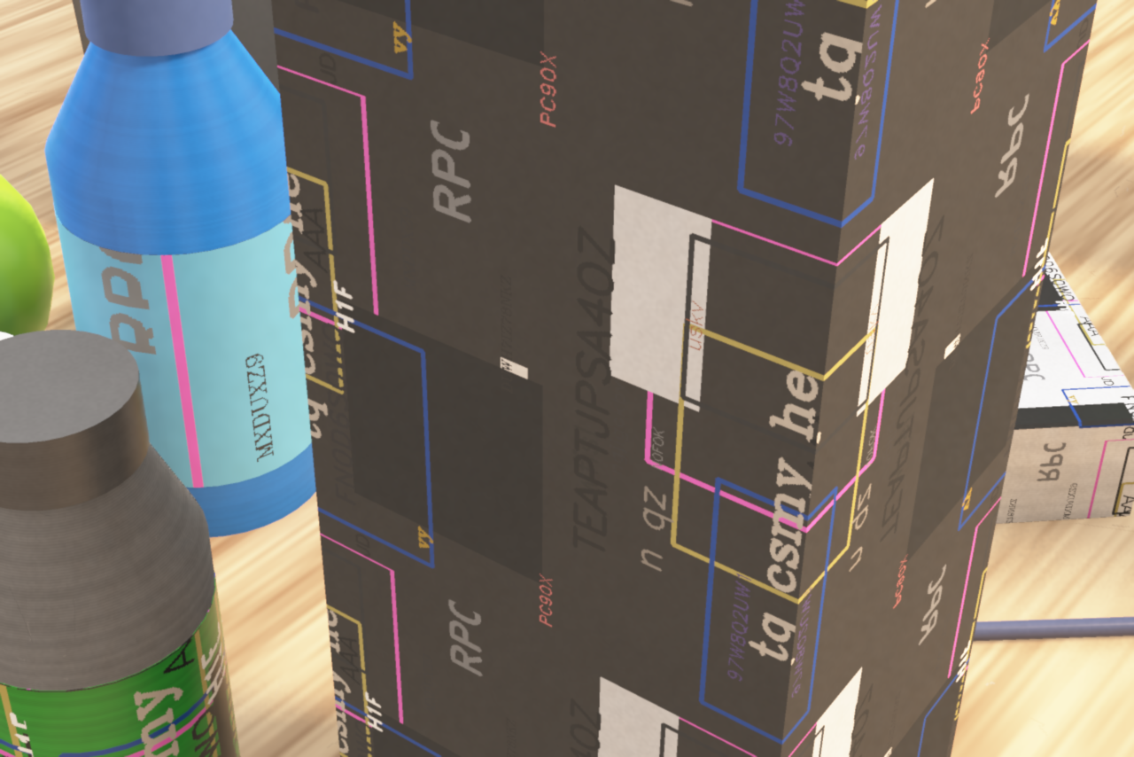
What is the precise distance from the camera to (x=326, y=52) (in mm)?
212

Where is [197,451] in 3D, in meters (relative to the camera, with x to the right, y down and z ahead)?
(-0.082, 0.016, 0.399)

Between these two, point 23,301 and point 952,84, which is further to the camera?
point 23,301

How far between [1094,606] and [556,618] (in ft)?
0.658

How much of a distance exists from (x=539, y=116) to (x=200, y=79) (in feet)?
0.601

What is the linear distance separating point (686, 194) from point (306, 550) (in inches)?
9.45

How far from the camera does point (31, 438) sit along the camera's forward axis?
26.6 centimetres

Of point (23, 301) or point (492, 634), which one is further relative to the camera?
point (23, 301)

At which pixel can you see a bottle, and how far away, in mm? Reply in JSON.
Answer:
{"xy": [189, 248], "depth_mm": 370}

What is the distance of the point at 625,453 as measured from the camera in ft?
0.703

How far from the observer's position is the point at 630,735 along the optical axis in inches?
9.45

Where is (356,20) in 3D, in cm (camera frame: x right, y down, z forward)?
(-2.4, -4.1, 20.6)

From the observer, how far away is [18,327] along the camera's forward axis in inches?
17.03

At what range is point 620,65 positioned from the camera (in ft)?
0.611

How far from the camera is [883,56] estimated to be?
17.3 centimetres

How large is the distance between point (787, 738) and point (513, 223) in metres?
0.073

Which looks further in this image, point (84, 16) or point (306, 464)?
point (306, 464)

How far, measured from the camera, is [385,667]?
268 millimetres
